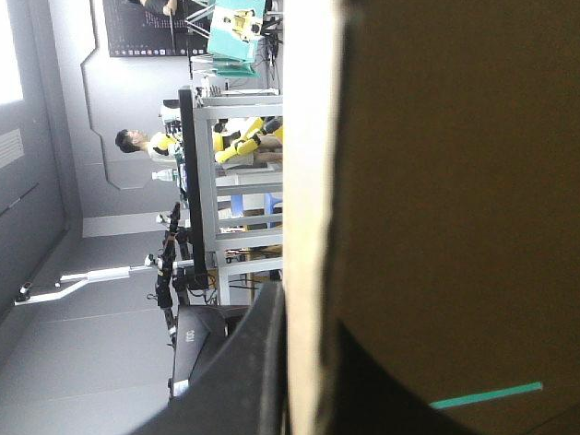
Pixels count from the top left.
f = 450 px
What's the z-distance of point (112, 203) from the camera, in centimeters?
520.5 cm
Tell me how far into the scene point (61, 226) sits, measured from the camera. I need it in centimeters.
510.4 cm
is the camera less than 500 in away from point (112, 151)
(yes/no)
Yes
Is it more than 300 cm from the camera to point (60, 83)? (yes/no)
Yes
